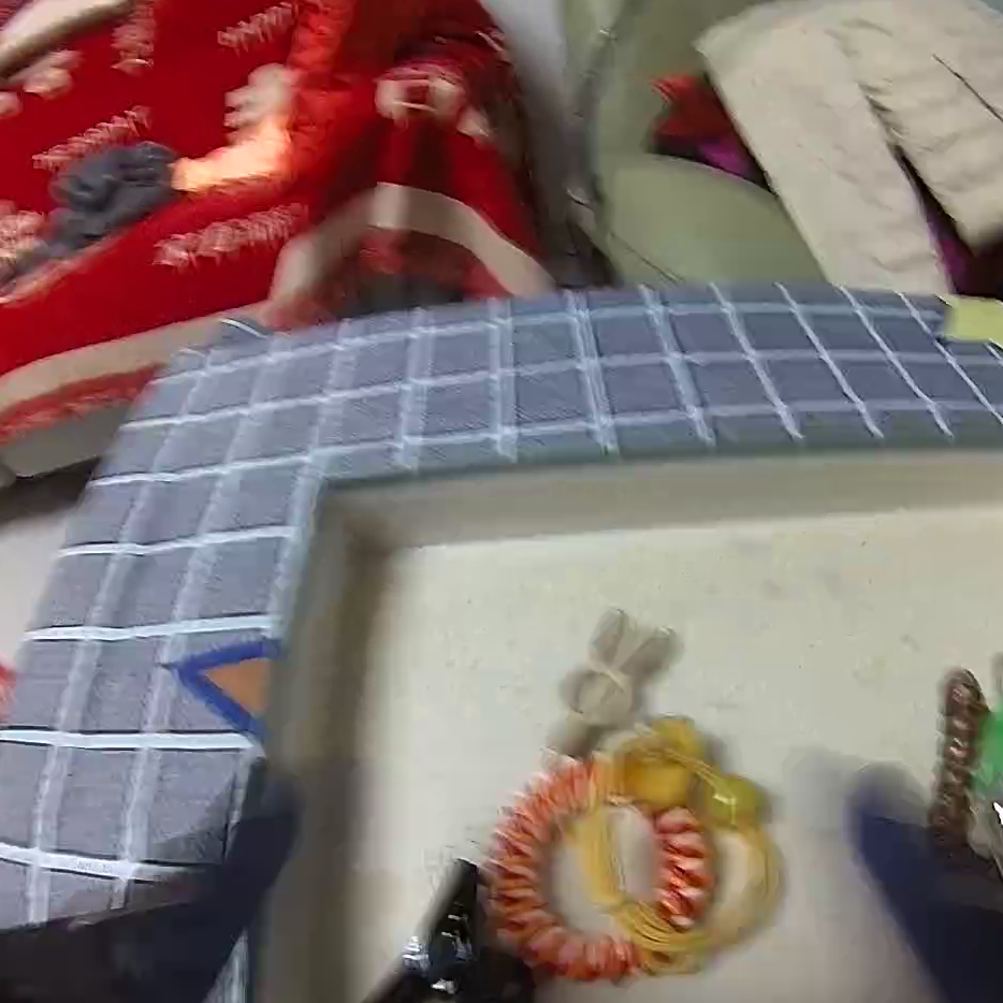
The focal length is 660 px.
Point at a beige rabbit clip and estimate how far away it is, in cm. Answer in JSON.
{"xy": [598, 695], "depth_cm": 18.0}
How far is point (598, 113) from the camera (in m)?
0.794
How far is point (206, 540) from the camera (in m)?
0.228
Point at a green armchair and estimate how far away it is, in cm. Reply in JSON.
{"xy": [670, 219], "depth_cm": 56.9}
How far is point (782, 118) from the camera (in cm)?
53.6
